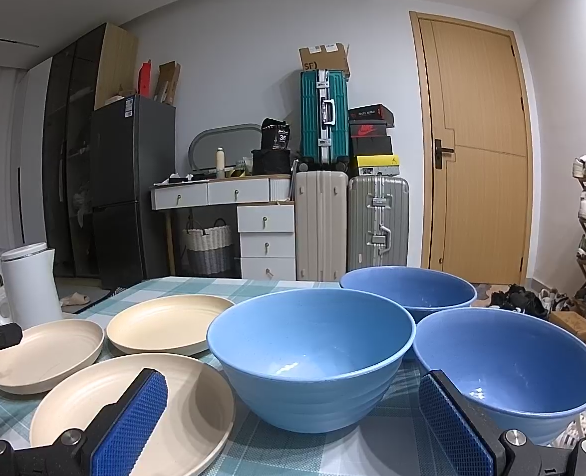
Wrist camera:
Depth difference? pixel 311,260 vs. pixel 432,413. Answer in m. Digits only.
Answer:
1.86
